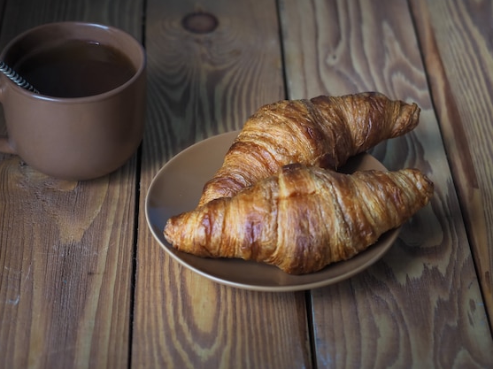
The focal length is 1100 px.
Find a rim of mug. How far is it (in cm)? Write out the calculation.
Pixel: (75, 99)
Edge pixels: (1, 58), (146, 62)
Size in pixels = √((146 - 1)² + (62 - 58)²) = 145 px
Actual size ≈ 8.6 cm
Distance from the camera = focal length · actual size / size in pixels = 1100 · 8.6 / 145 = 65.2 cm
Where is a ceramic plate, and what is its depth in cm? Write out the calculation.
Pixel: (240, 272)
Edge pixels: (150, 187), (362, 270)
Size in pixels = √((362 - 150)² + (270 - 187)²) = 228 px
Actual size ≈ 13.7 cm
Distance from the camera = focal length · actual size / size in pixels = 1100 · 13.7 / 228 = 66.1 cm
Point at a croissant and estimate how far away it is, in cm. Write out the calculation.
Pixel: (302, 217)
Edge pixels: (166, 238), (432, 193)
Size in pixels = √((432 - 166)² + (238 - 193)²) = 270 px
Actual size ≈ 15.2 cm
Distance from the camera = focal length · actual size / size in pixels = 1100 · 15.2 / 270 = 61.9 cm
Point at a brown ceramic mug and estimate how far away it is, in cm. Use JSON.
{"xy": [68, 109], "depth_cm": 65.3}
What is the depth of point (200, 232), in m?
0.621
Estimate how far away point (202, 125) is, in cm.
77.0
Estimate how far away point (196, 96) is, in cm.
79.3
